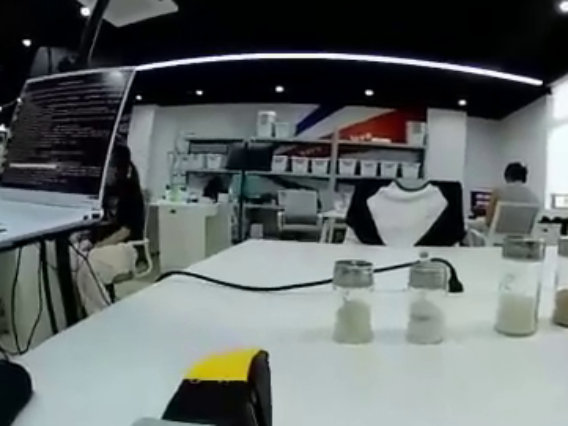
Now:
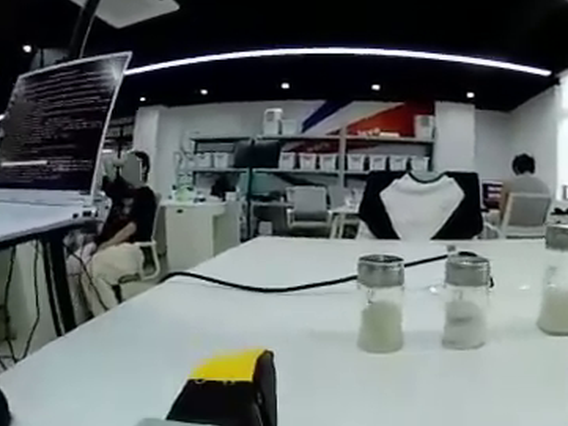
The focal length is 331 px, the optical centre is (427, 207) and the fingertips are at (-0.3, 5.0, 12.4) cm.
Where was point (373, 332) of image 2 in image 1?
[348, 327]
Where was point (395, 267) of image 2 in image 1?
[365, 271]
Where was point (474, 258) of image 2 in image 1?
[439, 264]
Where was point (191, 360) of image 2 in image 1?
[185, 359]
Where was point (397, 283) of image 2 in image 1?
[366, 285]
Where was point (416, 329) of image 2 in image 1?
[392, 327]
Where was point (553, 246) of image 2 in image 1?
[509, 256]
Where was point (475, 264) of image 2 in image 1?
[434, 270]
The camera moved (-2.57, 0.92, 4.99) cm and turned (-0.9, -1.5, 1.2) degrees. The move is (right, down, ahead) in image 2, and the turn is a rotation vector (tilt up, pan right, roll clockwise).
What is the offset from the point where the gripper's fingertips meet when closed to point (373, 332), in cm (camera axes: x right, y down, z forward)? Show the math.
In image 1: (348, 327)
Lens distortion: too large to triangulate
Depth by eye: about 29.1 cm
Right of the camera: about -5.1 cm
Down from the camera: about 11.7 cm
From the fingertips = (right, down, depth) - fingertips = (-5.1, 11.7, 29.1) - (-0.3, 5.0, 12.4) = (-4.8, 6.7, 16.7) cm
Between the fingers? no
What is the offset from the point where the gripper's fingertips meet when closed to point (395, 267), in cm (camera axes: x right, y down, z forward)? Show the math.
In image 1: (365, 271)
Lens distortion: small
Corrected for the turn = (365, 271) rotated by (0.9, 1.5, -1.2) degrees = (375, 267)
Parallax in x = 375 - 395 = -20 px
Pixels from centre = 375 - 427 = -52 px
Depth = (focal length * move right - pixels from centre * move ahead) / parallax = (331 * (-2.57) - (-52) * 4.99) / (-20) = (-850.67 - (-259.48)) / (-20) = -591.19 / (-20) = 29.6 cm
Right of the camera = (x - centre x) * depth / focal length = (395 - 427) * 29.6 / 331 = -2.9 cm
Down from the camera = (y - centre y) * depth / focal length = (267 - 207) * 29.6 / 331 = 5.4 cm
From the fingertips = (right, down, depth) - fingertips = (-2.9, 5.4, 29.6) - (-0.3, 5.0, 12.4) = (-2.6, 0.4, 17.2) cm
Between the fingers? no
